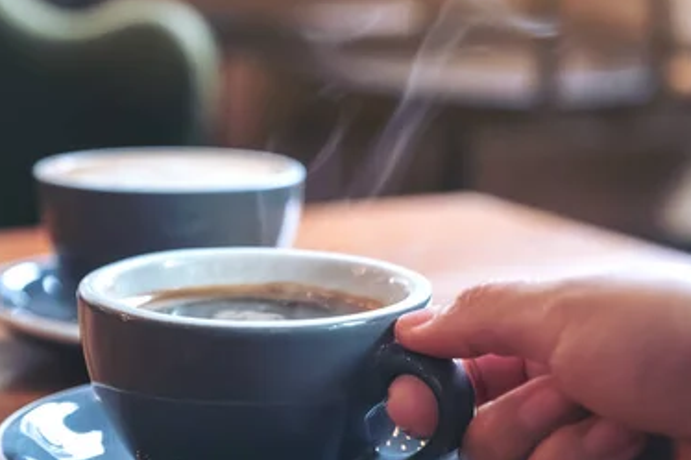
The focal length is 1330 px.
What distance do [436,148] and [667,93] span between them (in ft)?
1.66

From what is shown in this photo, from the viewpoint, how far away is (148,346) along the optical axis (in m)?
0.44

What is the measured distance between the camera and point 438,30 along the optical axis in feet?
10.5

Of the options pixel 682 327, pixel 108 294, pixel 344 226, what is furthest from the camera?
pixel 344 226

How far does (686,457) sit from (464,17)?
3.17 m

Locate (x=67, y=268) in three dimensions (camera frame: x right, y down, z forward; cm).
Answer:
(-15, 2, 73)

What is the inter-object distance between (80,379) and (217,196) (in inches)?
4.7

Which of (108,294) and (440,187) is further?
(440,187)

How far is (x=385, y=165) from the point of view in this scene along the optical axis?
2757 millimetres

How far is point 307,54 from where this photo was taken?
2.83 m

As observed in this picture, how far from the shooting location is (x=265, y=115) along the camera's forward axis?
2817 mm

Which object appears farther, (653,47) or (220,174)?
(653,47)

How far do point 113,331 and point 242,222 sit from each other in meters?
0.26

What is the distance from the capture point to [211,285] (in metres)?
0.54

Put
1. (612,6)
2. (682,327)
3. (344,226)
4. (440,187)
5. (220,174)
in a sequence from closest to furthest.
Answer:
(682,327), (220,174), (344,226), (440,187), (612,6)

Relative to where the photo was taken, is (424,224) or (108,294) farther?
(424,224)

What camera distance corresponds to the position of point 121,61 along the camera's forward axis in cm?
152

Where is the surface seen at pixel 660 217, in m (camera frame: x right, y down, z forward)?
(0.65, -0.03, 2.78)

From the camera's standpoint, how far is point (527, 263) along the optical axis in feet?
3.08

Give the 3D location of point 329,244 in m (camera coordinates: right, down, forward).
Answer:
(-0.01, 0.01, 1.00)

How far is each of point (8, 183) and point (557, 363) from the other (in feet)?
4.03

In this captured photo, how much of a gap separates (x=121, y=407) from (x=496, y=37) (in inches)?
115

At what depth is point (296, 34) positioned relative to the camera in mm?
2836
